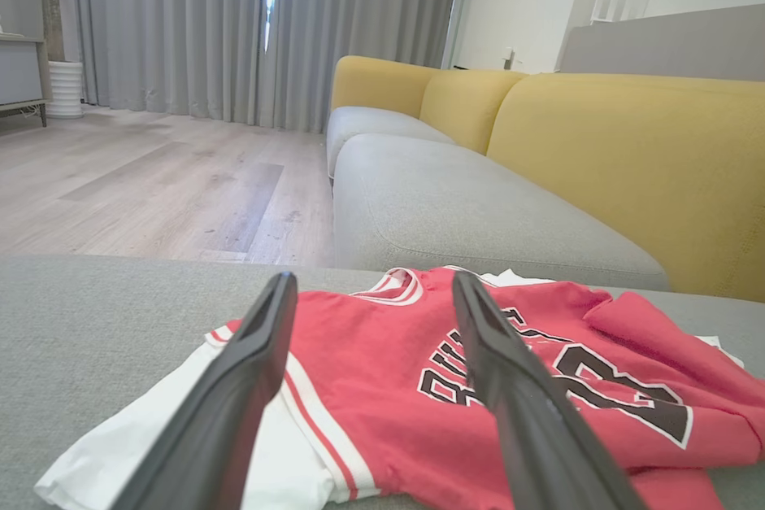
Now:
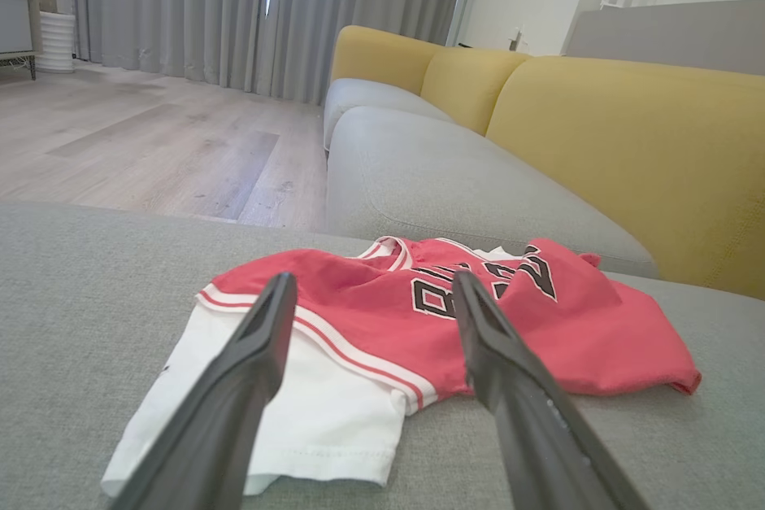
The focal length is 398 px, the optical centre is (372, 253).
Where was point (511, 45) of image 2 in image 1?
[506, 64]
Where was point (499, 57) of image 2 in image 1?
[495, 77]
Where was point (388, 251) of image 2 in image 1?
[398, 283]
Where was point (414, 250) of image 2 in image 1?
[424, 279]
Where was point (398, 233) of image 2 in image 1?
[407, 261]
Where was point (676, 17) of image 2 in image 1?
[666, 28]
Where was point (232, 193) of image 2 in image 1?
[240, 226]
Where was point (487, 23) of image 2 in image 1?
[480, 44]
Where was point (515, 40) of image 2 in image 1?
[508, 59]
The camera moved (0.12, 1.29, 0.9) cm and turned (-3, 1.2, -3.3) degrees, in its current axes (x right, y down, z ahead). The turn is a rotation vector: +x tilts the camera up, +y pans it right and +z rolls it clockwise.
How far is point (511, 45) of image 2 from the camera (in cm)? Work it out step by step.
Match in image 1: (506, 64)
Lens distortion: small
With the camera's turn undone = (506, 64) rotated by (3, -1.2, 3.3) degrees = (512, 47)
Parallax in y = 47 − 45 = 2 px, too small to triangulate
Depth ≈ 216.4 cm
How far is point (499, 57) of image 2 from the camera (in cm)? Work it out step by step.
Match in image 1: (495, 77)
Lens distortion: small
With the camera's turn undone = (495, 77) rotated by (3, -1.2, 3.3) degrees = (499, 60)
Parallax in y = 60 − 57 = 3 px, too small to triangulate
Depth ≈ 167.4 cm
